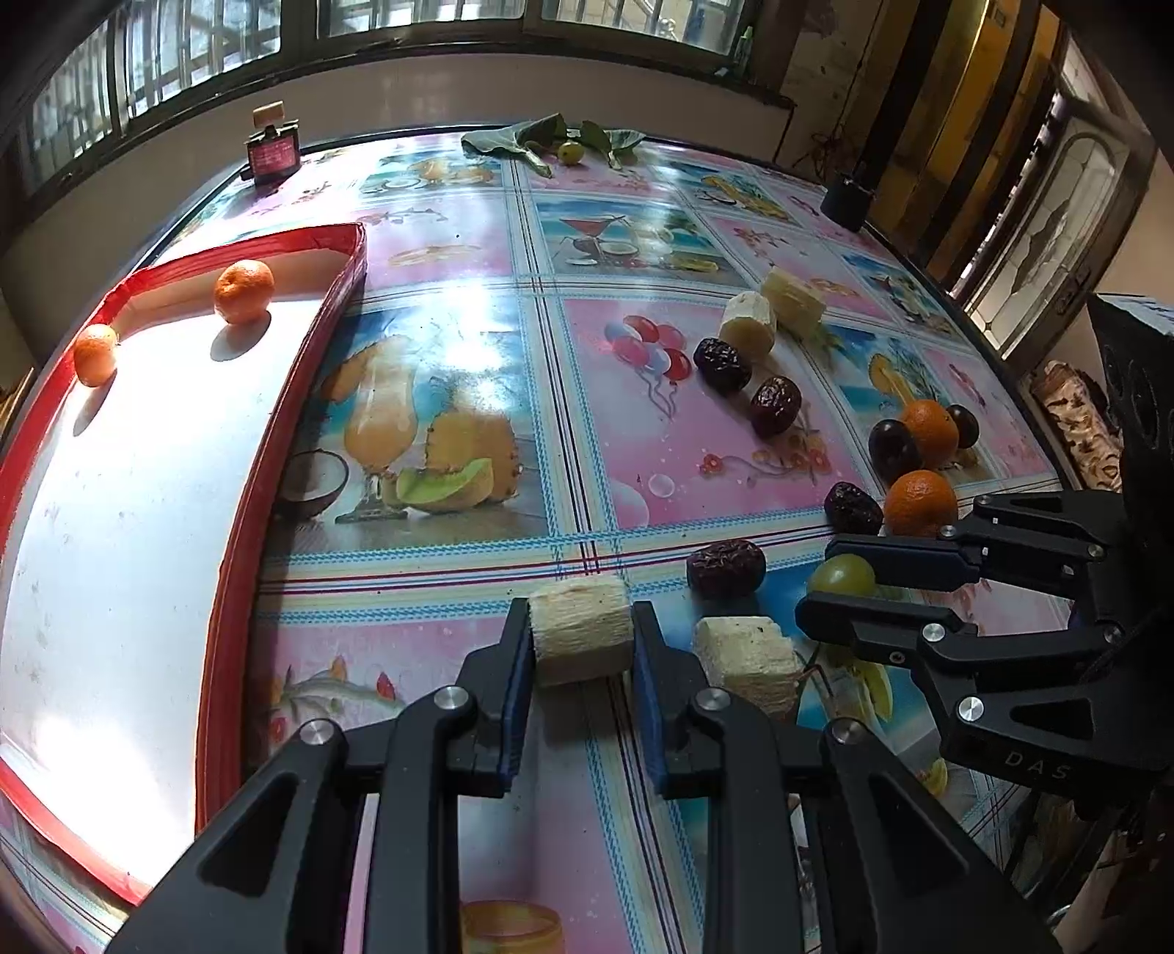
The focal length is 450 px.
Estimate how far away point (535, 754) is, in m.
0.109
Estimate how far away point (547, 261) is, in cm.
23.1
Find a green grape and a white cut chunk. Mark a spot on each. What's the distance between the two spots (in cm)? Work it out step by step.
Green grape: pixel (845, 574), depth ≈ 13.0 cm
White cut chunk: pixel (580, 617), depth ≈ 10.6 cm
Gap across the image ≈ 8.8 cm
Depth gap = 13.0 − 10.6 = 2.4 cm
Total distance = √(gap across the image² + depth gap²) = √(8.8² + 2.4²) = 9.1 cm
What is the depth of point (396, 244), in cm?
23.0
